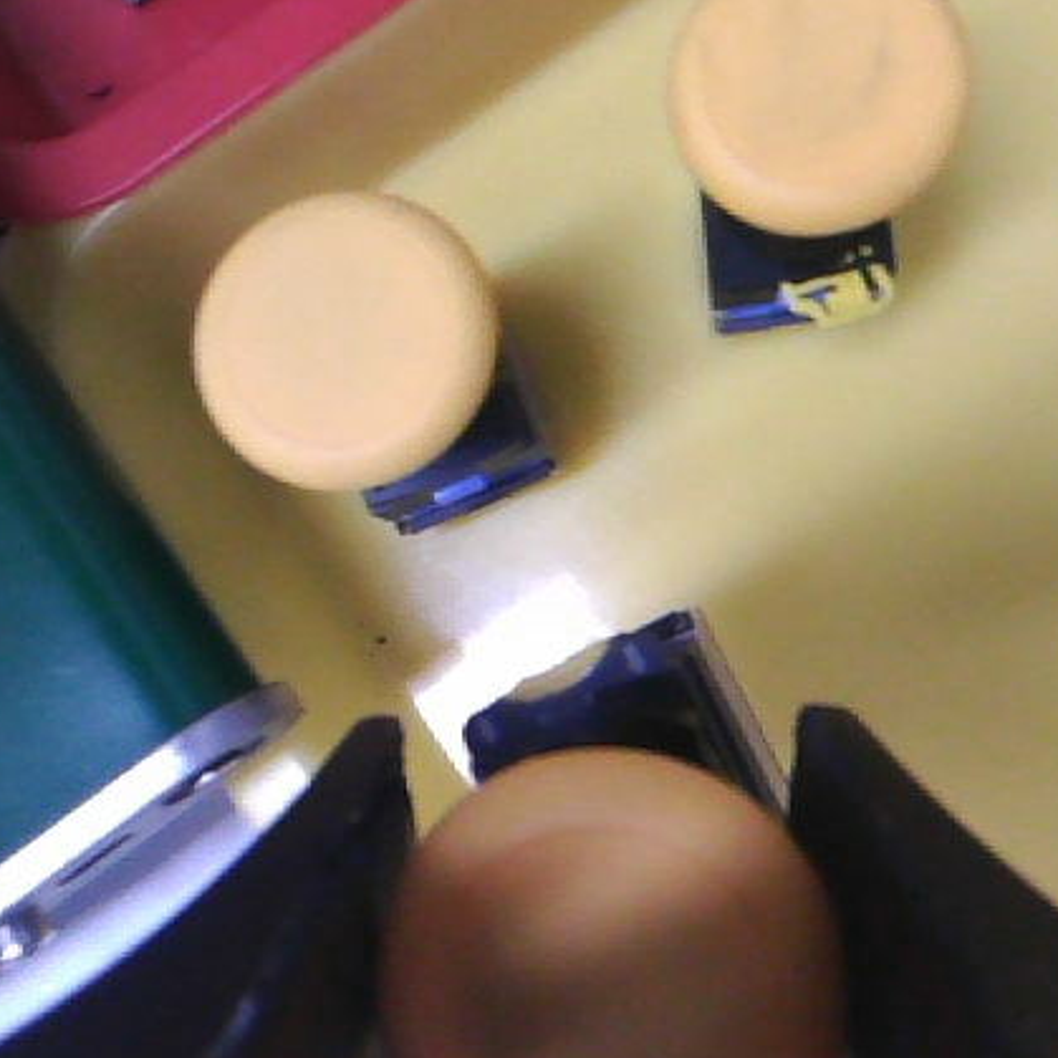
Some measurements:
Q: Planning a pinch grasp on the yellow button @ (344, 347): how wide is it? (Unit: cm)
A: Around 3.8 cm, I'd say.
